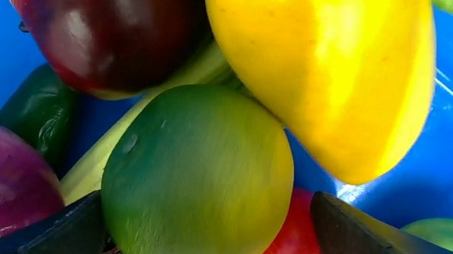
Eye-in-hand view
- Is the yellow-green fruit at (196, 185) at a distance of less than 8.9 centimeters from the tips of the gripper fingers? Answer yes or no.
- Yes
